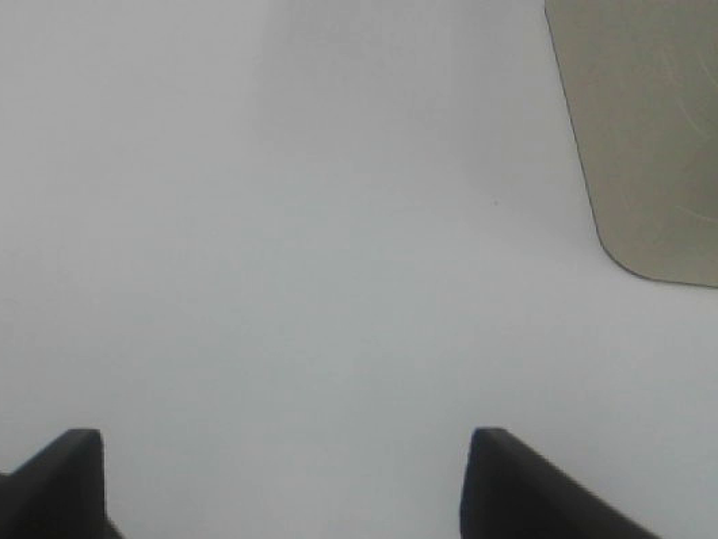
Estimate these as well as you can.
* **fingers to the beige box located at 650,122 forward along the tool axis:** 12 in
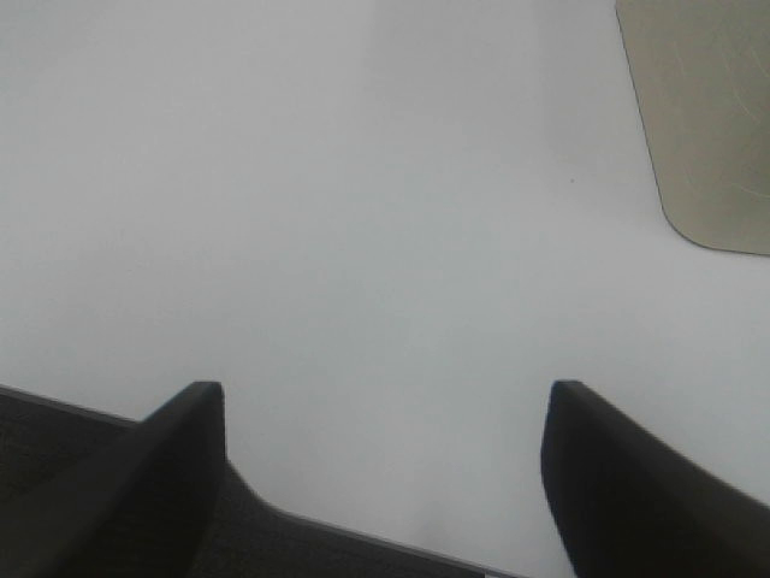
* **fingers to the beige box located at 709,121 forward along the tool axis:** 12 in
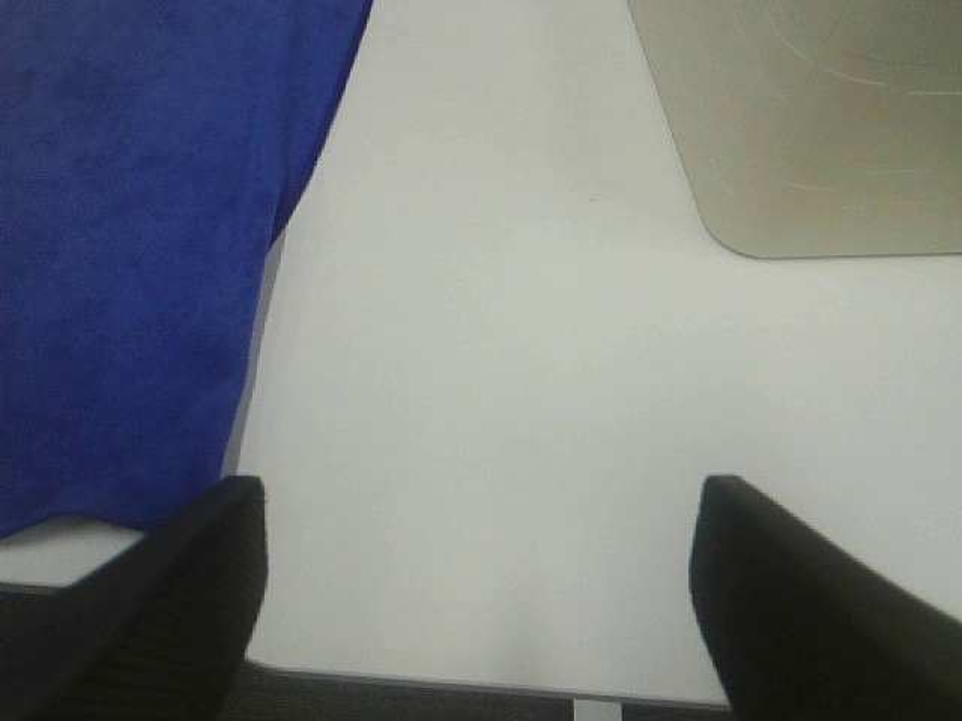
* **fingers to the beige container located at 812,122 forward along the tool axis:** 10 in
